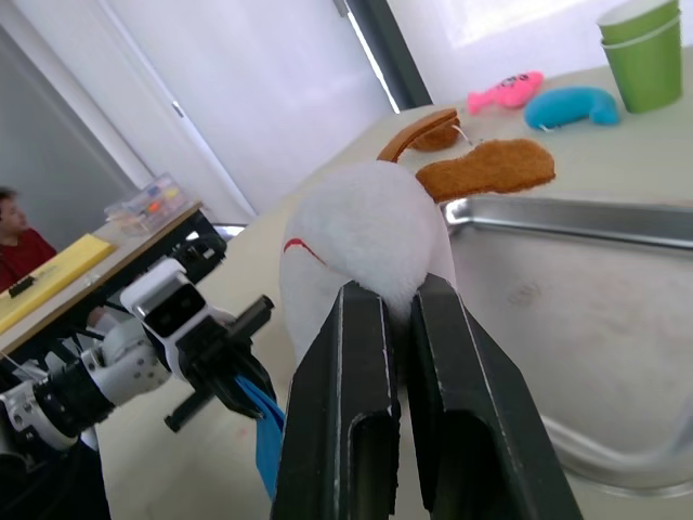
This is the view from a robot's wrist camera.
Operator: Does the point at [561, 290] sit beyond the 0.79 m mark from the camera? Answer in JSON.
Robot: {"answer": false}
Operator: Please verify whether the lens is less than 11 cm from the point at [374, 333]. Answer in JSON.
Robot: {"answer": true}
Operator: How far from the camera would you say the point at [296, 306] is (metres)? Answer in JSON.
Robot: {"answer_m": 0.114}
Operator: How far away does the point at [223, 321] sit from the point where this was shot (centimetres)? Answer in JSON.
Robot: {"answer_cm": 33.1}
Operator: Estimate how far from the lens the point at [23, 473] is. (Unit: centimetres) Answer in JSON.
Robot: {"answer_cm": 34.2}
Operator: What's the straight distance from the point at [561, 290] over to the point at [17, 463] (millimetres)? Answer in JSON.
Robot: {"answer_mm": 450}
